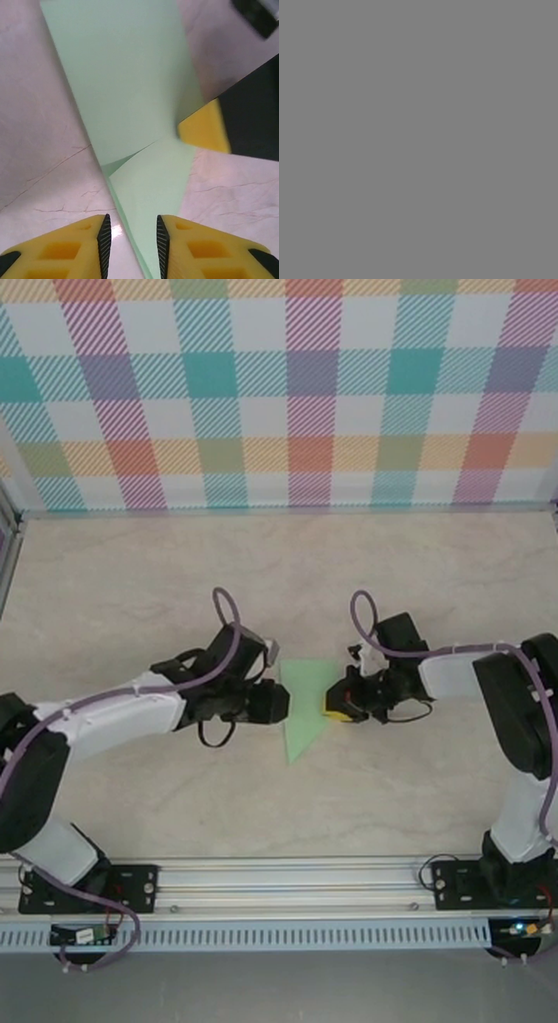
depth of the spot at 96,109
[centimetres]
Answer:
About 14.7 cm.
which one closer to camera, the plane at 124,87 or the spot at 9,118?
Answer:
The spot at 9,118.
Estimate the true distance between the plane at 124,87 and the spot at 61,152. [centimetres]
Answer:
About 6.0 cm.
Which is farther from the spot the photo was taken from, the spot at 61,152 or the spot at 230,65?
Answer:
The spot at 230,65.
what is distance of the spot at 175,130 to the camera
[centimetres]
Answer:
About 17.4 cm.
